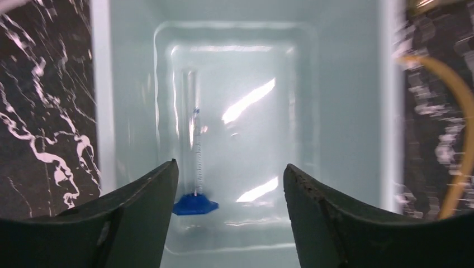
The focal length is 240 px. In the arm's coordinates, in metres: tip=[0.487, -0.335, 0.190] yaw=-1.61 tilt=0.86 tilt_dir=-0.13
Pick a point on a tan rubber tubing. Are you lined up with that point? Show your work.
Tan rubber tubing: pixel (435, 66)
Where the gripper would land, going straight down: (216, 147)
Offset right in the image: about 0.307 m
Offset up in the image: about 0.114 m
Image right, in the arm's axes = (cos(yaw), sin(yaw)) = (cos(-1.61), sin(-1.61)) = (-0.039, -0.999)
Image up, in the arm's axes = (-sin(yaw), cos(yaw)) = (0.999, -0.039)
Move = offset right * image right + offset up * image up = 0.307 * (-0.039, -0.999) + 0.114 * (0.999, -0.039) = (0.102, -0.311) m
Goal = tip + move = (0.487, -0.335) + (0.102, -0.311) = (0.589, -0.646) m
Distance to move = sqrt(0.102^2 + (-0.311)^2) = 0.327 m
Lined up (within 0.02 m)? 0.327 >= 0.02, so no
